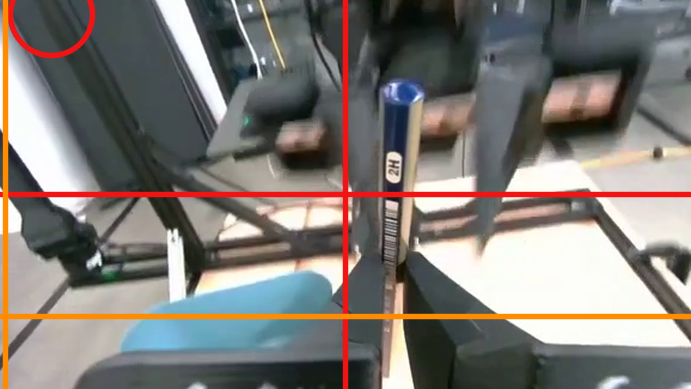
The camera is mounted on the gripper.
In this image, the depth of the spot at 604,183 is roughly 2.09 m.
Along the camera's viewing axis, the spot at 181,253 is 0.71 m out.
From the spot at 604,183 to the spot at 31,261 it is 3.57 m.
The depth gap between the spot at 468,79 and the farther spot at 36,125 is 2.43 m.
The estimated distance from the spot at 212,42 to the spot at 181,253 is 3.19 m.
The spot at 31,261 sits 2.59 m from the camera.
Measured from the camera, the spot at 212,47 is 3.42 m away.
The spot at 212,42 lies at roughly 3.42 m from the camera.
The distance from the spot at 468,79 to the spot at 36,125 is 3.24 m.
